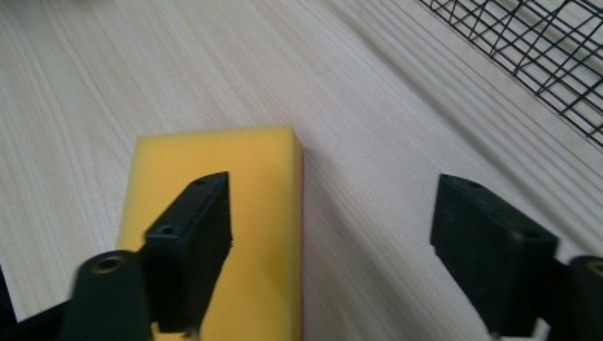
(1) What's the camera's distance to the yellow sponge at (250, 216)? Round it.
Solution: Approximately 0.13m
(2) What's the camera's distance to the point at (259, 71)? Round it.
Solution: Approximately 0.18m
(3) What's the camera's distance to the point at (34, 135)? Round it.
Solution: Approximately 0.19m
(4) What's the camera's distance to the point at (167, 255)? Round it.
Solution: Approximately 0.07m
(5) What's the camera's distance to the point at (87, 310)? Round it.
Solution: Approximately 0.05m
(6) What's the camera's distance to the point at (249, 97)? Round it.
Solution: Approximately 0.18m
